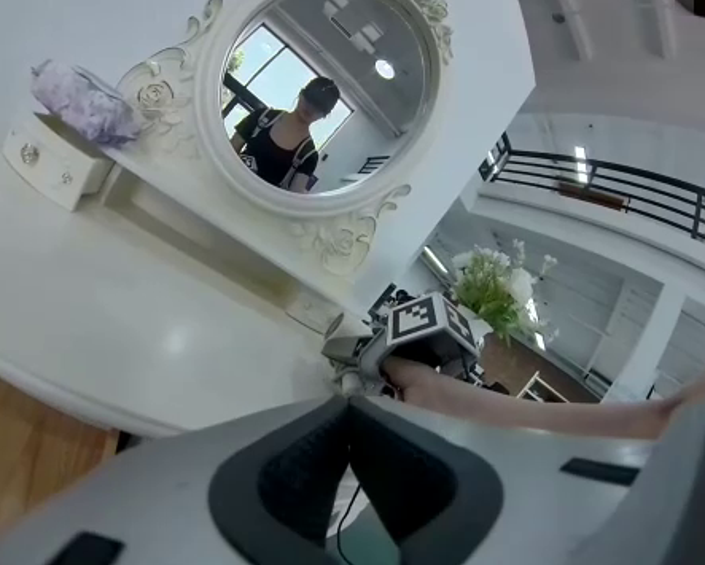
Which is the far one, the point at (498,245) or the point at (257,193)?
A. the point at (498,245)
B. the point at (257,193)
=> A. the point at (498,245)
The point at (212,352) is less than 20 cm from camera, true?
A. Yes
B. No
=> B. No
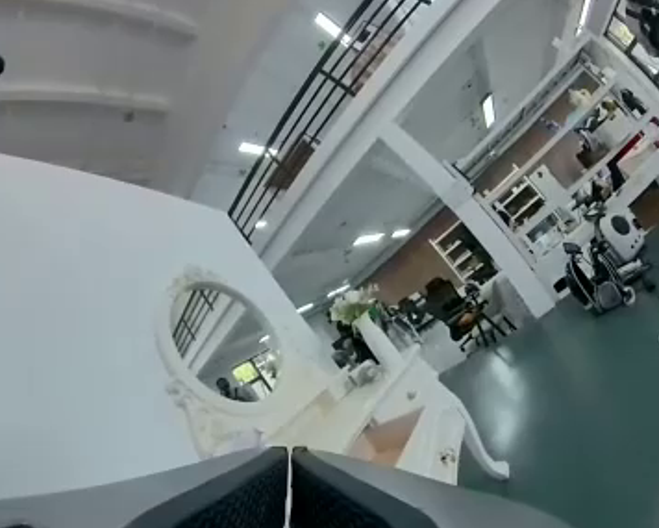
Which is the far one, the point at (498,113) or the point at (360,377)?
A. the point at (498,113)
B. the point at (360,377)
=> A. the point at (498,113)
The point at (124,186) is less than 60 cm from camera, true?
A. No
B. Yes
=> A. No
